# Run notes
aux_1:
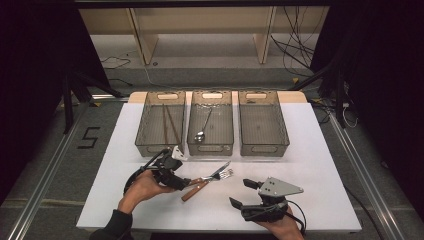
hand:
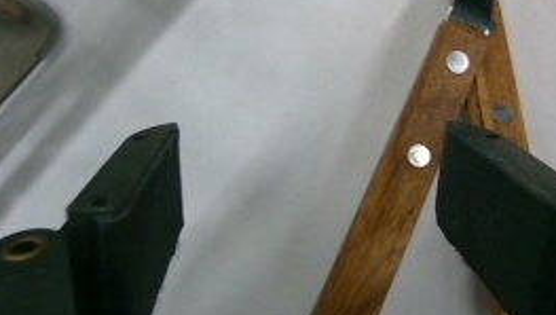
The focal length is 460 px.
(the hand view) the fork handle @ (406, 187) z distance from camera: 4.8 inches
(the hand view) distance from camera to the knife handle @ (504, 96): 5.0 inches
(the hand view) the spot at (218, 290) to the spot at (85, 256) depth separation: 2.7 inches
